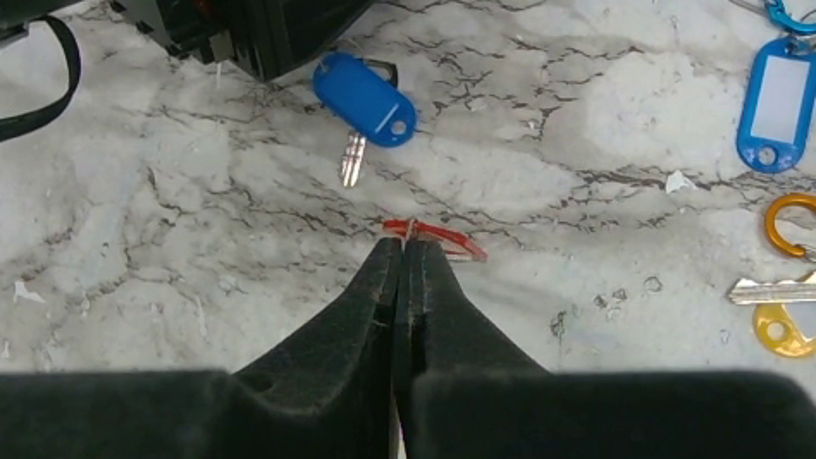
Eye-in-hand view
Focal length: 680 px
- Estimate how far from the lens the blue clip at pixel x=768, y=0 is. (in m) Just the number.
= 0.238
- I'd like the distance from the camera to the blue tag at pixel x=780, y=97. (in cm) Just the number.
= 23.5
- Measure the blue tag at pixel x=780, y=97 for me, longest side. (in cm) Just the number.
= 4.9
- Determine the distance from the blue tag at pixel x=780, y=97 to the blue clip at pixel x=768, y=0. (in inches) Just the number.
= 1.4
